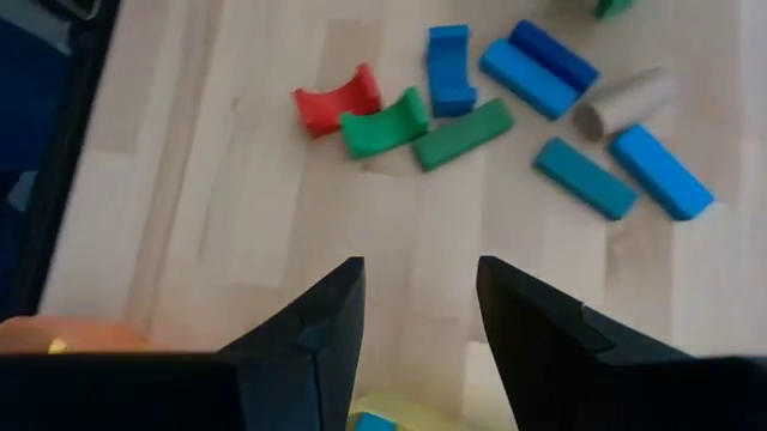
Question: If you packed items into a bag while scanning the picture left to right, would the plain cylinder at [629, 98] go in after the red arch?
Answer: yes

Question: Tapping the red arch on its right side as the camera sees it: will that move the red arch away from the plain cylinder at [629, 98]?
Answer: yes

